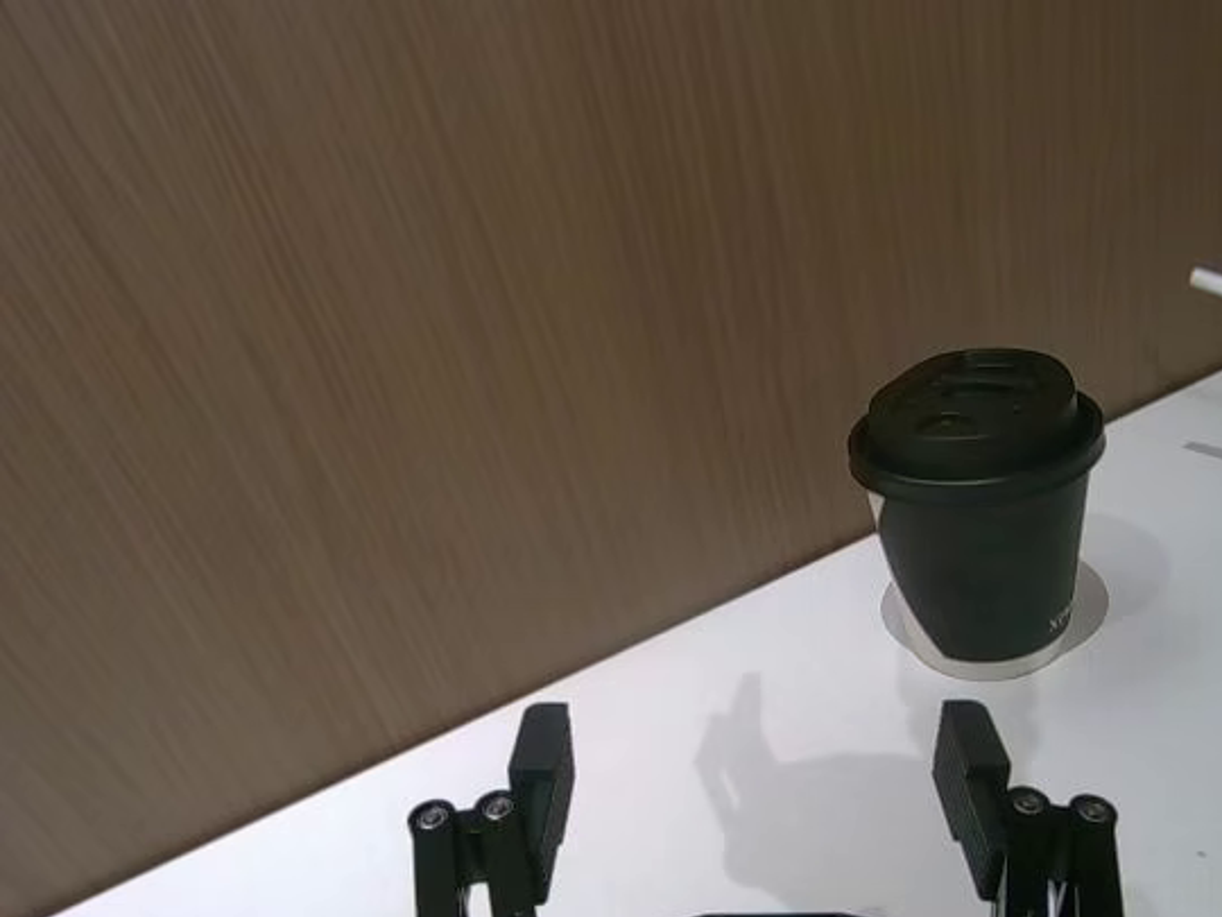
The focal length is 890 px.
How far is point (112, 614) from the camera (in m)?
0.317
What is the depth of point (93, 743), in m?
0.331
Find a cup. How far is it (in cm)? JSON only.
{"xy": [978, 510], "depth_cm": 29.4}
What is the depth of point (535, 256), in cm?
33.7
